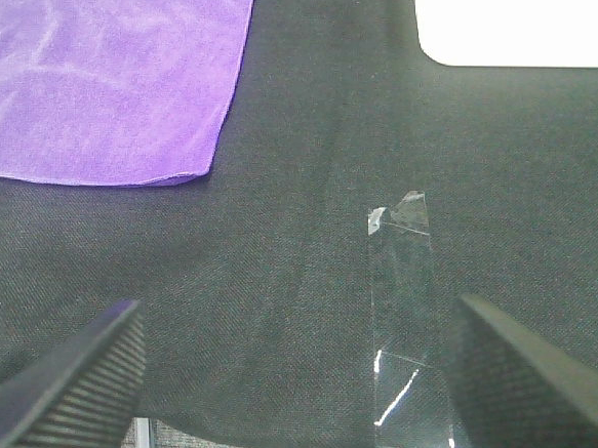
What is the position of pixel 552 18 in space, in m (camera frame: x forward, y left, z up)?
(0.480, -0.237, 0.192)

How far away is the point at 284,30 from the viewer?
497 millimetres

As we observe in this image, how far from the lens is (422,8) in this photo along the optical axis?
49.6cm

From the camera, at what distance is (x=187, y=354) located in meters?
0.334

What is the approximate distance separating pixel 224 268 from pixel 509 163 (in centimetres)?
23.3

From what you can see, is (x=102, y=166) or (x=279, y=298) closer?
(x=279, y=298)

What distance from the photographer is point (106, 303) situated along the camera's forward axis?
354mm

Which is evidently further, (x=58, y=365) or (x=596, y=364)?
(x=596, y=364)

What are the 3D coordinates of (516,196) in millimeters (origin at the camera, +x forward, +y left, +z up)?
(385, -161, 21)

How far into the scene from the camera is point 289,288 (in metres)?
0.354

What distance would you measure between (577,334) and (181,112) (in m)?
0.343

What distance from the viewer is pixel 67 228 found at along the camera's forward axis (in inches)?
15.33

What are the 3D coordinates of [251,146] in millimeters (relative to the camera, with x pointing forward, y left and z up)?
(422, 39, 65)

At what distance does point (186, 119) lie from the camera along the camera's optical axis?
0.439 metres

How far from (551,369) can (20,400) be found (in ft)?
0.273

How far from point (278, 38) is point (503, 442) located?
1.486 feet

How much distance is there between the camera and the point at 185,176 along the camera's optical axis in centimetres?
40.1

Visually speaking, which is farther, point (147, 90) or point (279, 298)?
point (147, 90)

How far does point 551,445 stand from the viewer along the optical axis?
3.26 inches

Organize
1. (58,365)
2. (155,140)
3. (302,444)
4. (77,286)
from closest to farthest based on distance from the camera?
(58,365), (302,444), (77,286), (155,140)

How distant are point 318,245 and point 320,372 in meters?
0.089

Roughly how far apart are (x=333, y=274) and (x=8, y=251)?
9.43 inches

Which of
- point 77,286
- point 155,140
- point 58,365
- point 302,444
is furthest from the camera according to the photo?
point 155,140
